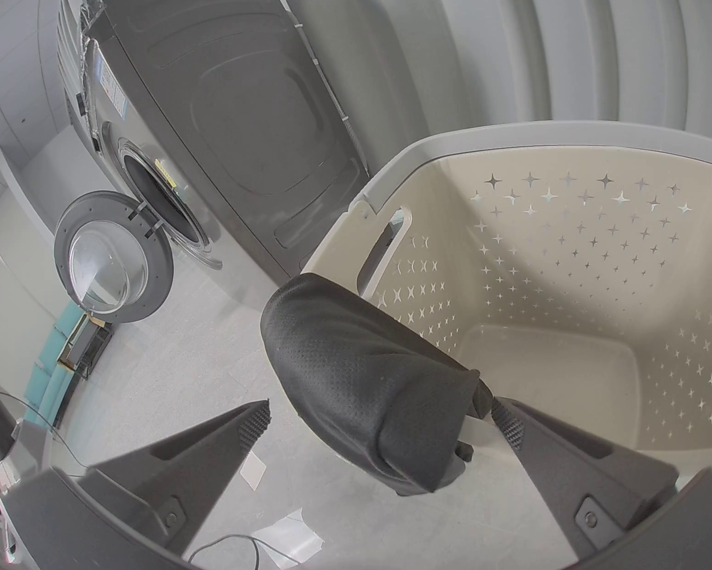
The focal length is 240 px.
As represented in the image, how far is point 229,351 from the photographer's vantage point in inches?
29.39

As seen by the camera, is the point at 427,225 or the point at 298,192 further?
the point at 298,192

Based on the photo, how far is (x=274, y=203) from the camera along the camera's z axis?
41.0 cm

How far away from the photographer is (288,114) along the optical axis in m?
0.395

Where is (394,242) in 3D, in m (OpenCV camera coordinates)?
(0.039, -0.043, 0.236)

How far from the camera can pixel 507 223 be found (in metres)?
0.250

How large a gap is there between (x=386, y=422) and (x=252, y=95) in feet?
1.636

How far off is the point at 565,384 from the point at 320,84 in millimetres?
760

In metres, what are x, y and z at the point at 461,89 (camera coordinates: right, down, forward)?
(0.263, -0.508, 0.469)

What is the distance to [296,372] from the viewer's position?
9.9cm

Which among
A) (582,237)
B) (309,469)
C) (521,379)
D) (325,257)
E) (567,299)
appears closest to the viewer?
(325,257)

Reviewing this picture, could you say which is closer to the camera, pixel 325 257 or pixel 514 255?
pixel 325 257

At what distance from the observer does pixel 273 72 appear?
34.7cm

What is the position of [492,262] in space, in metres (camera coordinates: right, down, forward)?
(0.196, -0.032, 0.310)

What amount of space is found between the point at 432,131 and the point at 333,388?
0.688 meters

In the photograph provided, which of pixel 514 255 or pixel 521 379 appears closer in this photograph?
pixel 514 255

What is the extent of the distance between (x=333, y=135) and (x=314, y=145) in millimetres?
72

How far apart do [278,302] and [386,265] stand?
0.401 ft

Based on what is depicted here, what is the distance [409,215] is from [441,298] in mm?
141

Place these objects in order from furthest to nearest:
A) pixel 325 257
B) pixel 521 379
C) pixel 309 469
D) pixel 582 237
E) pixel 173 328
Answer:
pixel 173 328, pixel 309 469, pixel 521 379, pixel 582 237, pixel 325 257

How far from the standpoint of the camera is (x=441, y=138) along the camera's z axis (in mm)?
216

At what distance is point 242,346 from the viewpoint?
732 millimetres

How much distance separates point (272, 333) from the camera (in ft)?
0.390
